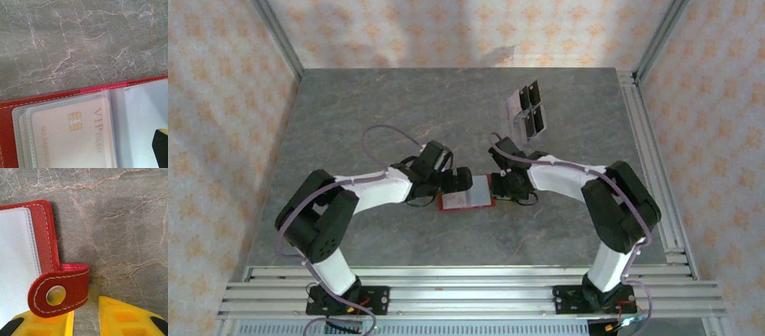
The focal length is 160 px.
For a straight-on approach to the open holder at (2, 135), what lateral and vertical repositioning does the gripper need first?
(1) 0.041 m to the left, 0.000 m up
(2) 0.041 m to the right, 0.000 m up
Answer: 1
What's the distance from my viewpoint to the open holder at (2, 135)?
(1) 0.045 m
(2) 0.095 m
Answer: 2
